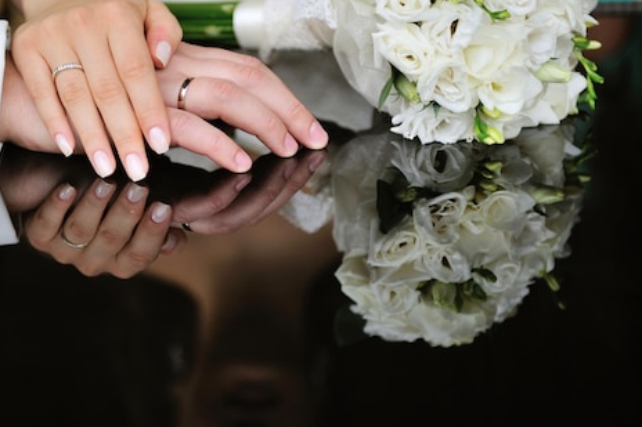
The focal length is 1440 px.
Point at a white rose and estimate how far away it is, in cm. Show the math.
Pixel: (433, 125)
Edge pixels: (392, 120), (472, 127)
Size in the image = sqrt((472 - 392)^2 + (127 - 120)^2) = 80 px
True size ≈ 5.2 cm
Distance = focal length * true size / size in the image = 1440 * 5.2 / 80 = 93.6 cm
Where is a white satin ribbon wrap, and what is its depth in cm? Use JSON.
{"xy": [288, 14], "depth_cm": 109.4}
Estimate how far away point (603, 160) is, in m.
0.91
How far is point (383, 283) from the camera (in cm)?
75.7
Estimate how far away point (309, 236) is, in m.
0.81
